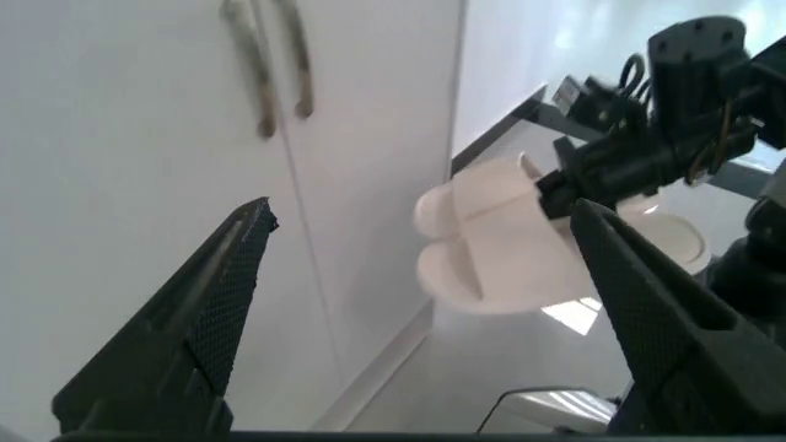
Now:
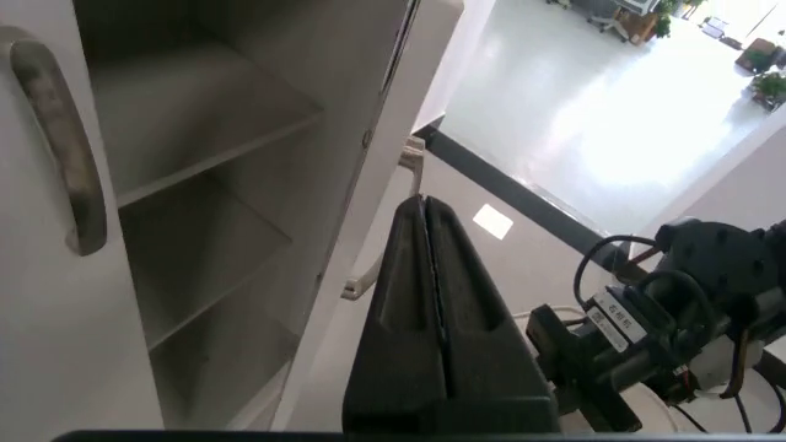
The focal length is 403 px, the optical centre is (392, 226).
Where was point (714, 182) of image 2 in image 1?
out of view
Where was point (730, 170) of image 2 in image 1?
out of view
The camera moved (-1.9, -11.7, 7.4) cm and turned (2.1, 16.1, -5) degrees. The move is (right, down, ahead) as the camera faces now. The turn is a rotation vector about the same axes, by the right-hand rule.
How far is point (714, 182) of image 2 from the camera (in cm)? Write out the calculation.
Match in image 1: out of view, so can't triangulate
Depth ≈ 109.1 cm
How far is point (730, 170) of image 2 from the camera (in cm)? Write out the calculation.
Match in image 1: out of view, so can't triangulate
Depth ≈ 104.8 cm
